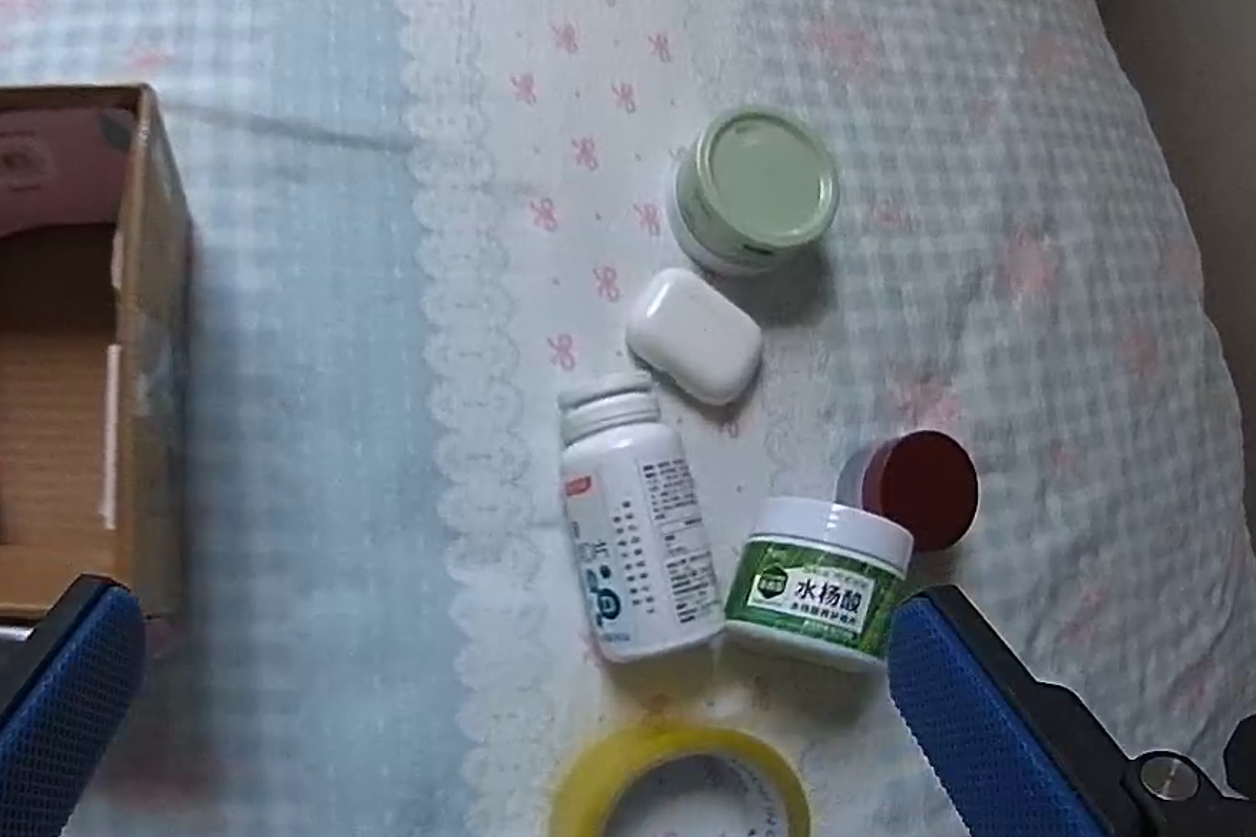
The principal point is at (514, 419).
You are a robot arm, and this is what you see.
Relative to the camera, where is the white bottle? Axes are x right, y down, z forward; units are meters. (0.041, 0.066, 0.311)
